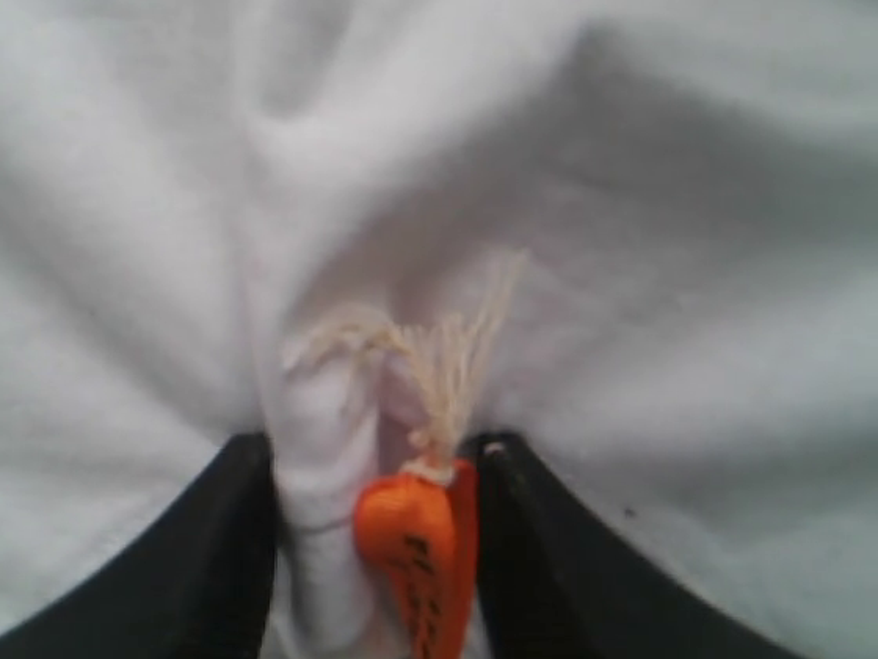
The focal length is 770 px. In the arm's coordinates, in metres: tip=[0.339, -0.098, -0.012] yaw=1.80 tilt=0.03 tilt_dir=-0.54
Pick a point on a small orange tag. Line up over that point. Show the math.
Small orange tag: pixel (414, 564)
Where the gripper would land: (384, 493)
Gap right in the picture: about 0.004 m
Gap up in the picture: about 0.000 m
Picture right, in the arm's axes = (cos(yaw), sin(yaw)) = (cos(1.80), sin(1.80)) = (-0.227, 0.974)
Picture up, in the arm's axes = (-sin(yaw), cos(yaw)) = (-0.974, -0.227)
Move = gap right * picture right + gap up * picture up = 0.004 * (-0.227, 0.974) + 0.000 * (-0.974, -0.227) = (-0.001, 0.004) m
New position = tip + move = (0.339, -0.098) + (-0.001, 0.004) = (0.338, -0.094) m
Length of the move = sqrt((-0.001)^2 + 0.004^2) = 0.004 m
Lined up already (within 0.02 m)? 0.004 < 0.02, so yes
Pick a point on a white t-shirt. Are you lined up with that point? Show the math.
White t-shirt: pixel (80, 226)
Where the gripper would land: (384, 493)
Gap right in the picture: about -0.043 m
Gap up in the picture: about 0.042 m
Picture right, in the arm's axes = (cos(yaw), sin(yaw)) = (cos(1.80), sin(1.80)) = (-0.227, 0.974)
Picture up, in the arm's axes = (-sin(yaw), cos(yaw)) = (-0.974, -0.227)
Move = gap right * picture right + gap up * picture up = -0.043 * (-0.227, 0.974) + 0.042 * (-0.974, -0.227) = (-0.031, -0.051) m
New position = tip + move = (0.339, -0.098) + (-0.031, -0.051) = (0.308, -0.149) m
Length of the move = sqrt((-0.031)^2 + (-0.051)^2) = 0.060 m
Lined up (within 0.02 m)? 0.060 >= 0.02, so no
